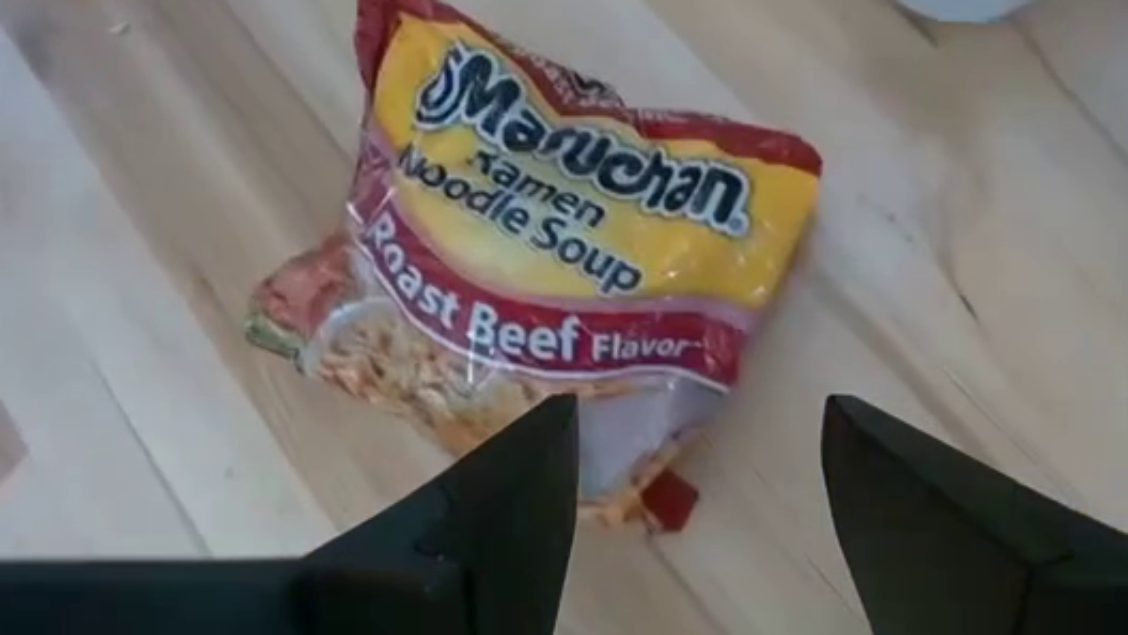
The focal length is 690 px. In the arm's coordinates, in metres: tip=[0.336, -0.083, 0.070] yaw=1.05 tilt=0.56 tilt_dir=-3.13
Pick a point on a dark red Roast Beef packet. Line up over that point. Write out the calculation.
Dark red Roast Beef packet: at (567, 240)
Where the gripper would land: (768, 408)
Offset right in the picture ≈ -0.038 m
Offset up in the picture ≈ 0.038 m
Picture right, in the arm's axes = (cos(yaw), sin(yaw)) = (cos(1.05), sin(1.05)) = (0.498, 0.867)
Picture up, in the arm's axes = (-sin(yaw), cos(yaw)) = (-0.867, 0.498)
Move = offset right × picture right + offset up × picture up = -0.038 × (0.498, 0.867) + 0.038 × (-0.867, 0.498) = (-0.052, -0.014) m
Goal = tip + move = (0.336, -0.083) + (-0.052, -0.014) = (0.284, -0.097) m
Distance to move = √((-0.052)² + (-0.014)²) = 0.054 m
Lined up before moving (within 0.02 m)? 0.054 ≥ 0.02, so no
